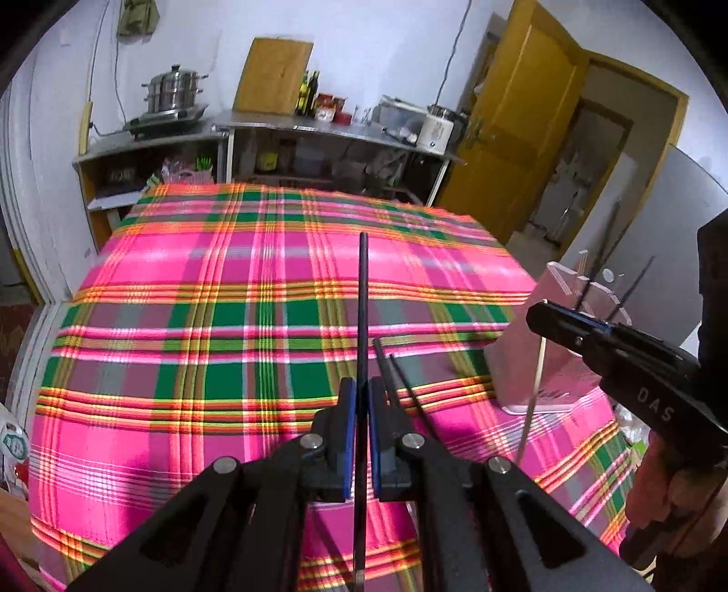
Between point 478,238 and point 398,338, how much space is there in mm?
395

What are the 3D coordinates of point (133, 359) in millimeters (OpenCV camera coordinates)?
(-212, 43, 198)

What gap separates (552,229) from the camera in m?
3.138

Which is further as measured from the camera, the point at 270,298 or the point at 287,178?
the point at 287,178

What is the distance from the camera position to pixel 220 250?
0.326 metres

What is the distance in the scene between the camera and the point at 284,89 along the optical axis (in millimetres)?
1019

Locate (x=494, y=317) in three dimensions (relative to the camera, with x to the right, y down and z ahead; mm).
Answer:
(196, 6, 376)

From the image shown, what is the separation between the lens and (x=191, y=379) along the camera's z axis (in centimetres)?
20.7

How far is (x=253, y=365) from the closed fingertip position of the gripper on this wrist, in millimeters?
141

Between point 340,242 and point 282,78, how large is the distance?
1251 millimetres

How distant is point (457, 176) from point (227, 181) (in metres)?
1.177

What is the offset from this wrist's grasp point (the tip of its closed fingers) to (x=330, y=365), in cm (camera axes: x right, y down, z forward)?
(-2.7, 1.4, 12.7)

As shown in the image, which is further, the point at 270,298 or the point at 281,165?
the point at 281,165

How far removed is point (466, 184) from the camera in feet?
4.670

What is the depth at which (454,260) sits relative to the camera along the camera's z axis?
45.6cm

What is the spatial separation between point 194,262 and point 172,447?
0.224 m

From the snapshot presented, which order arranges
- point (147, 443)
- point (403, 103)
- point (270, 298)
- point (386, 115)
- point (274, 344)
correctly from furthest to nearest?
point (386, 115) → point (403, 103) → point (270, 298) → point (274, 344) → point (147, 443)

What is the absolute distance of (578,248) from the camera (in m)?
2.207

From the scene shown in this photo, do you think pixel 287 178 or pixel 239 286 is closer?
pixel 239 286

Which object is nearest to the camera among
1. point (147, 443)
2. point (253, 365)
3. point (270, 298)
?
point (147, 443)

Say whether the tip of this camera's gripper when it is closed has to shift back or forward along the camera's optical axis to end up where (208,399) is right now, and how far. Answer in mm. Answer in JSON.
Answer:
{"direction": "forward", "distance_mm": 71}

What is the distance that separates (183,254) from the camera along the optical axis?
304mm

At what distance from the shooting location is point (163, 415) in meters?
0.177

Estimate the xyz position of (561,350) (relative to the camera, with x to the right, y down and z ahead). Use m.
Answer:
(0.182, 0.034, 0.204)

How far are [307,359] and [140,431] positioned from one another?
0.554 ft

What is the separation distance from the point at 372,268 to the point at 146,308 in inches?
11.12

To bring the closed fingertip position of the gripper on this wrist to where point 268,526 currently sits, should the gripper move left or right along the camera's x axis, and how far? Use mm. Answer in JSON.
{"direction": "left", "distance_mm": 20}
